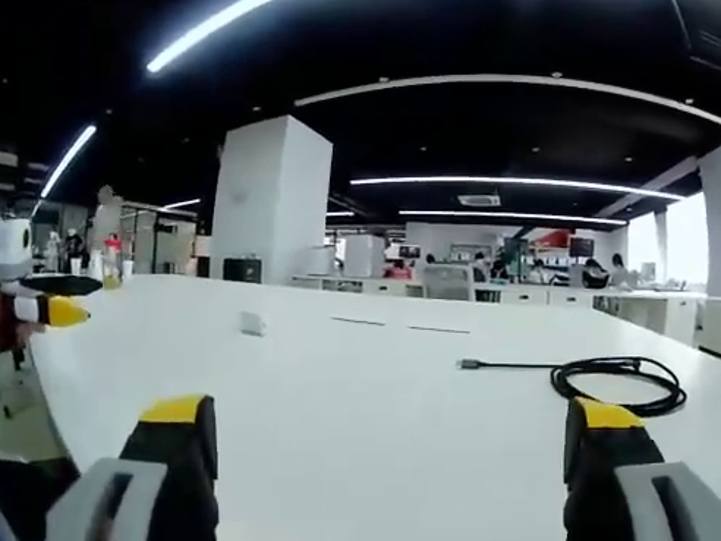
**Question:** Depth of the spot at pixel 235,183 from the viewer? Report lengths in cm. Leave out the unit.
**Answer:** 348.2

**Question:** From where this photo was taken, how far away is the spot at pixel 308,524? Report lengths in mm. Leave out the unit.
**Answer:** 107

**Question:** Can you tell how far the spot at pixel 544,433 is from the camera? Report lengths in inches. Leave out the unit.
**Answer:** 7.0

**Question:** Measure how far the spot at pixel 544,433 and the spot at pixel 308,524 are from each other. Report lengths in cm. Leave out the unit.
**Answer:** 17.7

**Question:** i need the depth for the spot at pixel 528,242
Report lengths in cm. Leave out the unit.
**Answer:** 525.0

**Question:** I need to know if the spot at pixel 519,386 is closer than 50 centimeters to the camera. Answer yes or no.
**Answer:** Yes.

